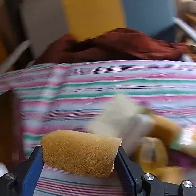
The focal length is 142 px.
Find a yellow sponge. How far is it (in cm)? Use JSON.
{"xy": [79, 153], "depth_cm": 12.1}
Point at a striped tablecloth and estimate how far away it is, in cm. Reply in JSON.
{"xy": [148, 88], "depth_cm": 34.9}
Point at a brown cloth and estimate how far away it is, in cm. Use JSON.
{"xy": [113, 47], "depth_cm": 51.1}
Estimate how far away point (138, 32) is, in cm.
50.9
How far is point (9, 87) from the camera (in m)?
0.55
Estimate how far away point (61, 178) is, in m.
0.26
